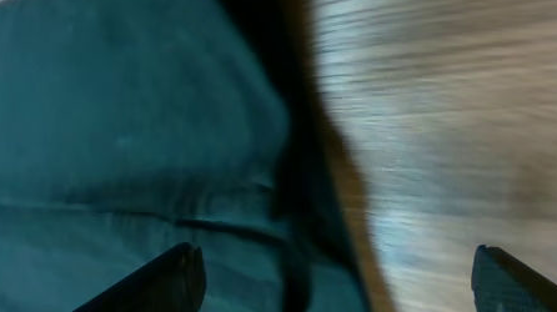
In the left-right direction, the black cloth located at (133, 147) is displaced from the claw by 0.080 m to the left.
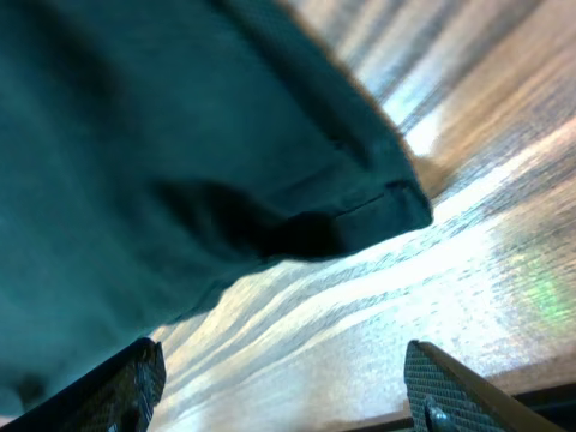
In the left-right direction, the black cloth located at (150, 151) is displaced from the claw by 0.034 m to the left.
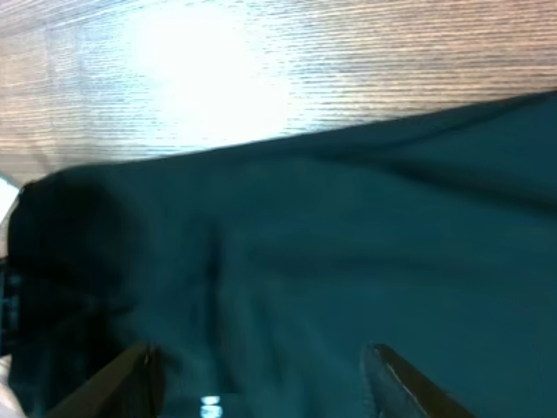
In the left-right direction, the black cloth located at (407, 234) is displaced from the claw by 0.075 m to the right.
